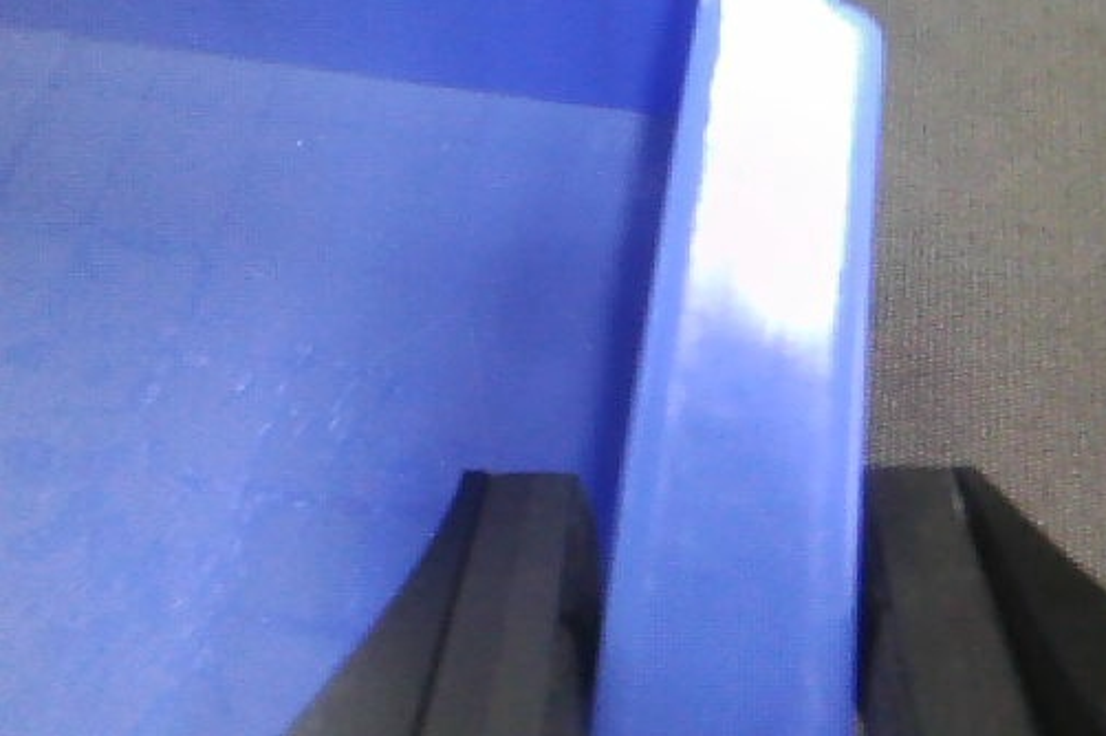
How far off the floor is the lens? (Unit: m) 0.30 m
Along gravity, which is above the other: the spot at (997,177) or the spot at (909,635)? The spot at (909,635)
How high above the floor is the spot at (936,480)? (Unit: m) 0.19 m
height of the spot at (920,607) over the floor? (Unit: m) 0.20 m
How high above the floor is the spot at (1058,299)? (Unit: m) 0.00 m
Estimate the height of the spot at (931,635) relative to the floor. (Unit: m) 0.21 m
